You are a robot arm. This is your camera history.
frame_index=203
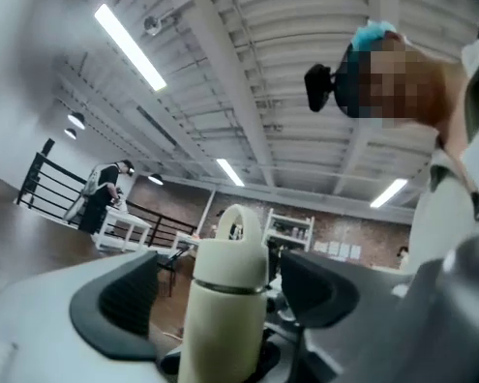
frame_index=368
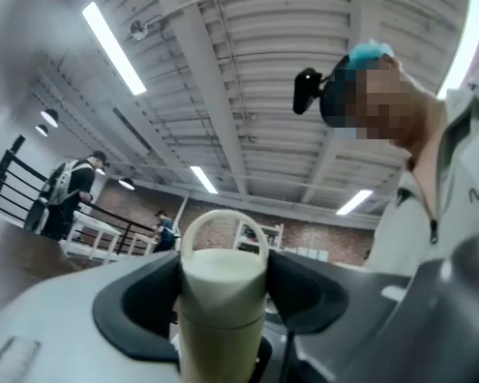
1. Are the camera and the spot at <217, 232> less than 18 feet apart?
yes
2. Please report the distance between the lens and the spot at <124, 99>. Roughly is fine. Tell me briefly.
6 feet or so.
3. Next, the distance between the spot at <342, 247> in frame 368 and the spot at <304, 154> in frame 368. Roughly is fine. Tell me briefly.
Looks like 9 feet.
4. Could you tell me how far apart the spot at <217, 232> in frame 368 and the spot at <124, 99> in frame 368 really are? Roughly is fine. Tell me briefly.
approx 12 feet
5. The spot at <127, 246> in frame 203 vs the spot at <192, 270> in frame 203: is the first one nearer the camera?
yes
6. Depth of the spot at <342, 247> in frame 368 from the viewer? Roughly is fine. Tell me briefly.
11 feet.
